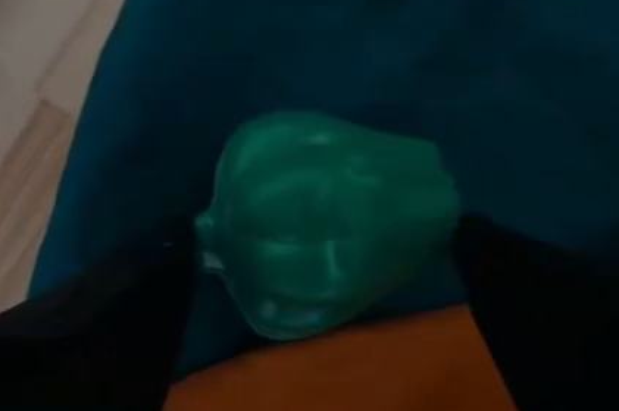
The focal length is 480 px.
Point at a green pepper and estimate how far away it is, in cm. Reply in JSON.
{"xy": [325, 234], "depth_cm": 9.1}
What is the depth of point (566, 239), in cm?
12.5
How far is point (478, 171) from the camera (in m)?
0.12
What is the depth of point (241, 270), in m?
0.10
